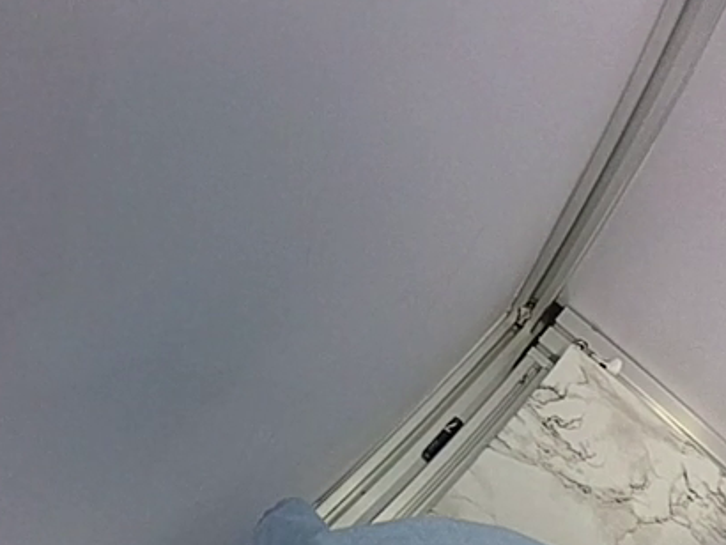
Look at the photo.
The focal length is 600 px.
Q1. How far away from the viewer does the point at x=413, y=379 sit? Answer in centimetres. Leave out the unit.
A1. 40.8

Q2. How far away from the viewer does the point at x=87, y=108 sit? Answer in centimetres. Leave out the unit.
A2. 8.9

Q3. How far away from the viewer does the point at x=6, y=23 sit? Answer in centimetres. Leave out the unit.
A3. 6.8

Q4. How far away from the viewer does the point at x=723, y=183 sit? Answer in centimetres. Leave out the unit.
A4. 35.2

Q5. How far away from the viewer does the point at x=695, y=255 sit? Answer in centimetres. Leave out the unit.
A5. 40.1

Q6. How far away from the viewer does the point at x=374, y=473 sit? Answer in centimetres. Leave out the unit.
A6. 44.0

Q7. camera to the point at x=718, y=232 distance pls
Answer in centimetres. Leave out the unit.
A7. 37.5

